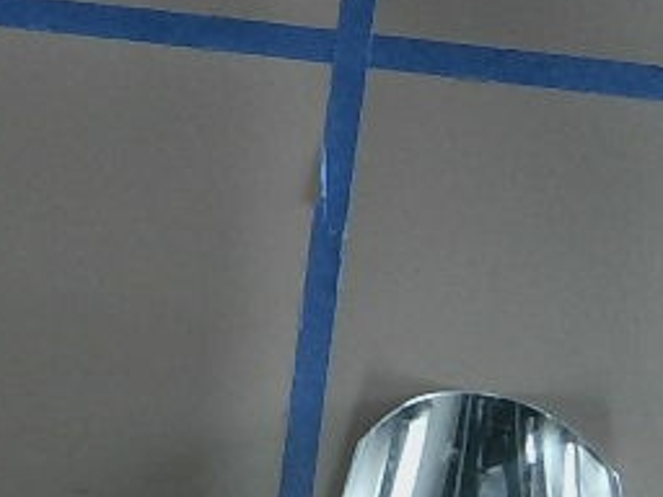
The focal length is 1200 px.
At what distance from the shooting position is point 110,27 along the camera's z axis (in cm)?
34.6

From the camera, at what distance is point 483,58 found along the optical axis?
0.344 m

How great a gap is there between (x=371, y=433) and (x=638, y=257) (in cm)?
9.0

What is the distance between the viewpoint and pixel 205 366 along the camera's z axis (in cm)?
34.9

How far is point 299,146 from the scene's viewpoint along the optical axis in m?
0.346

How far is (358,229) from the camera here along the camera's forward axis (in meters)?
0.347

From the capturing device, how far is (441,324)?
13.66 inches

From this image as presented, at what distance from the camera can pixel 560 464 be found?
335 millimetres

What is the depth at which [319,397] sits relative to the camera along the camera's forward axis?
349mm

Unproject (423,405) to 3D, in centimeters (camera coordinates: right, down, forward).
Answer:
(2.5, 4.4, 34.0)

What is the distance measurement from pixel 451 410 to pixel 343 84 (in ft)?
0.320

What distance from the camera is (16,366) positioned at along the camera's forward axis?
0.351m

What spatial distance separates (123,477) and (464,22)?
16.5 cm

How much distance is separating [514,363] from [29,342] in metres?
0.141

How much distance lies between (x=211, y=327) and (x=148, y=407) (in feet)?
0.098

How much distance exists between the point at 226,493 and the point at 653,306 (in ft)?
0.437

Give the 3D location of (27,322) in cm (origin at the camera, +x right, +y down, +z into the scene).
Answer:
(-9.0, 2.2, 35.0)

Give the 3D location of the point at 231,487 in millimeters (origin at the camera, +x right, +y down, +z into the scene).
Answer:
(-29, 69, 351)
